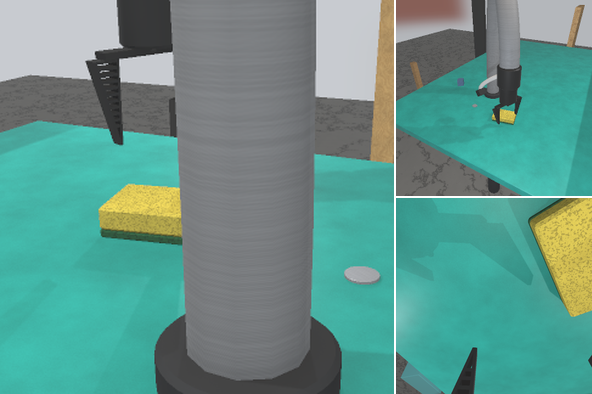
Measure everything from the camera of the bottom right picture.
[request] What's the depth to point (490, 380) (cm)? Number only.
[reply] 25.0
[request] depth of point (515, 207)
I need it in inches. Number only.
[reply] 4.2
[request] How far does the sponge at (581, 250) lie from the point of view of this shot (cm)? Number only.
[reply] 10.0
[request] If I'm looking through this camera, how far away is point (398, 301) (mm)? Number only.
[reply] 153
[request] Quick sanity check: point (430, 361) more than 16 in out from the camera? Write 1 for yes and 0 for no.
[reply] 0
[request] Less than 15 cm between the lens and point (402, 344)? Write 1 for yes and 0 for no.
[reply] 0
